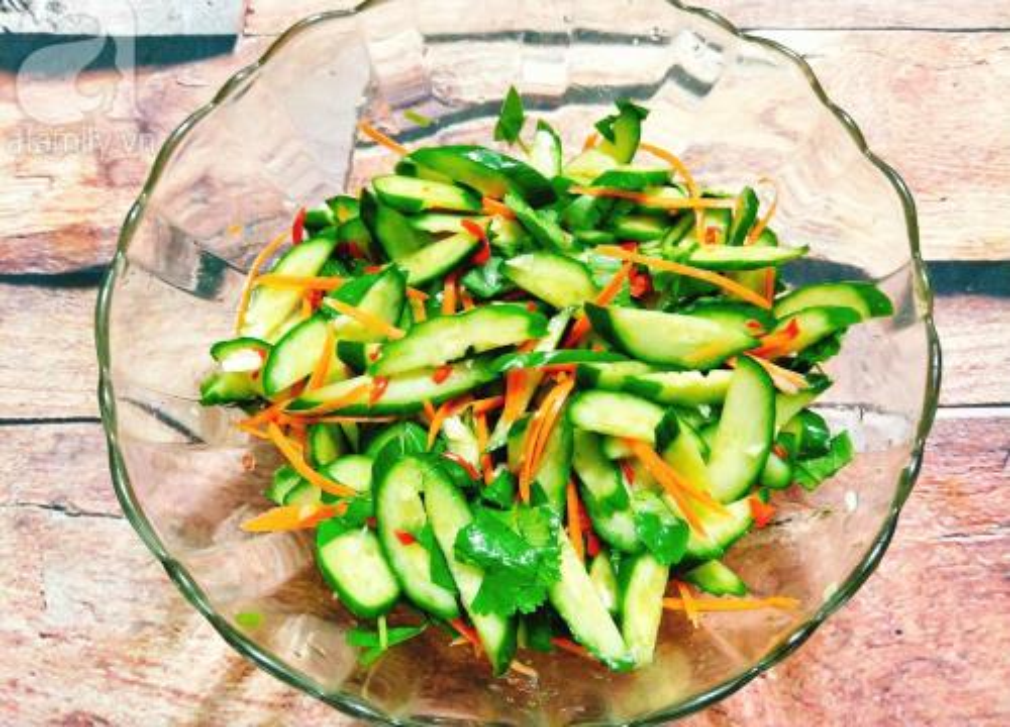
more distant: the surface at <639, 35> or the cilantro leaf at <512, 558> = the surface at <639, 35>
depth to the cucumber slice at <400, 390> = 52 centimeters
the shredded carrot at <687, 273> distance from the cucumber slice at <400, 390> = 9 centimeters
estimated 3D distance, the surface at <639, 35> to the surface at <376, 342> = 16 centimeters
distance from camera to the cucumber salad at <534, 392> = 52 centimeters
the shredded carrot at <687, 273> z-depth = 53 centimeters
